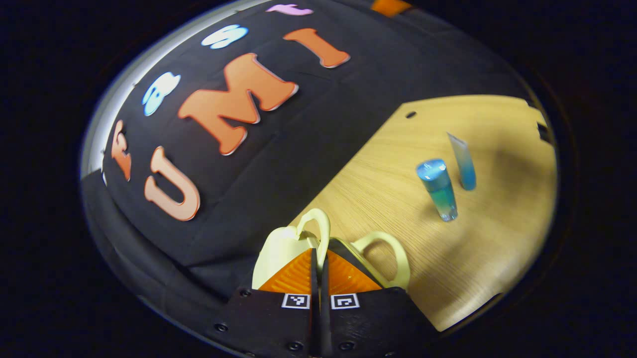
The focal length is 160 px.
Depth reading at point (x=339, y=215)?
51 cm
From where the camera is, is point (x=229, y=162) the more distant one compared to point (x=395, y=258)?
Yes
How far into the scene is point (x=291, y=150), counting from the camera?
60 cm
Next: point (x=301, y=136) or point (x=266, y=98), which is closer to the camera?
Point (x=266, y=98)
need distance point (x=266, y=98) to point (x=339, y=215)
54 cm
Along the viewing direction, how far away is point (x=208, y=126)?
44 cm
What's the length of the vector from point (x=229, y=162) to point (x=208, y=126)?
18 cm
